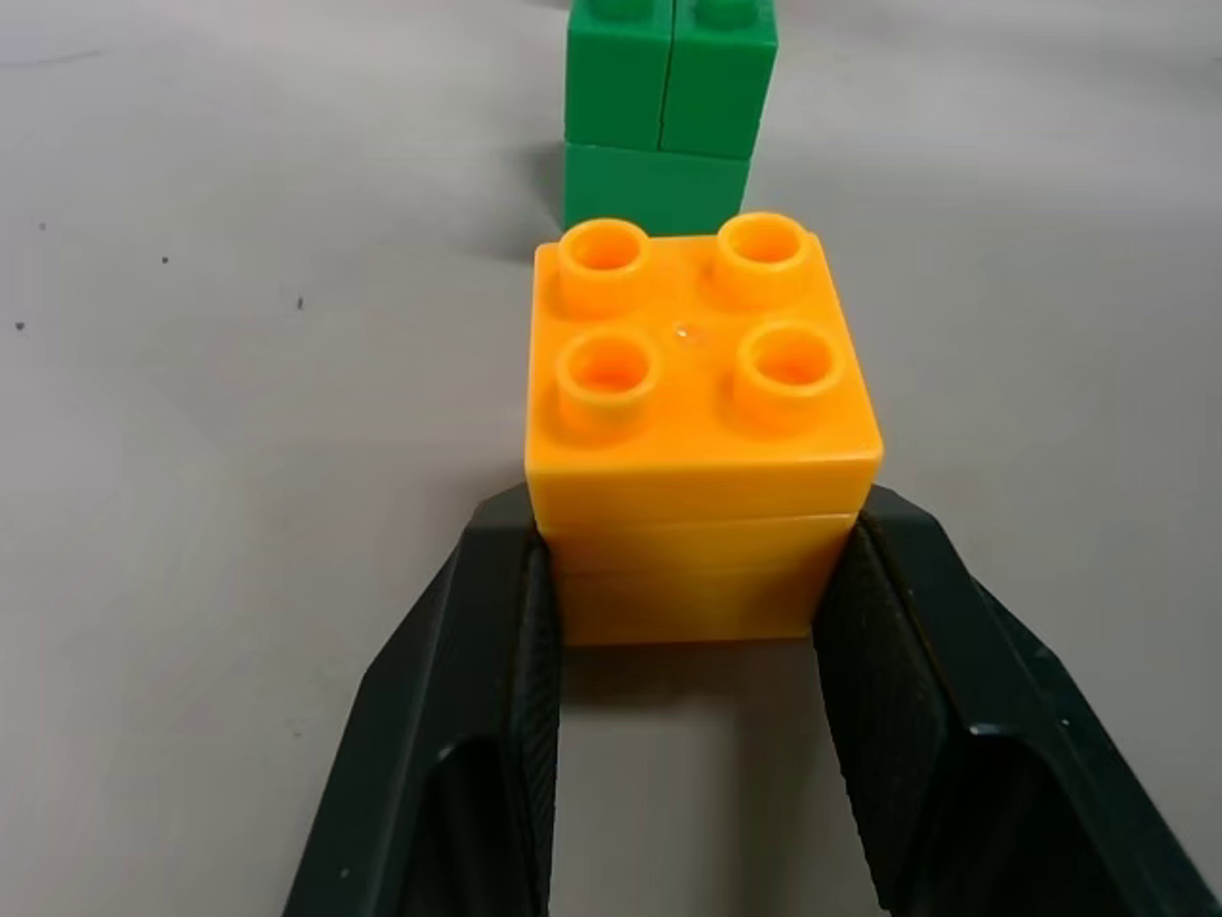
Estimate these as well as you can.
### Using the usual image convention with the origin at the top-left corner, which has a greater row index: the toy or the green cube at x=722, y=52?
the toy

### Subtracting the camera distance of the green cube at x=722, y=52 from that of the toy, is the result positive or negative?
negative

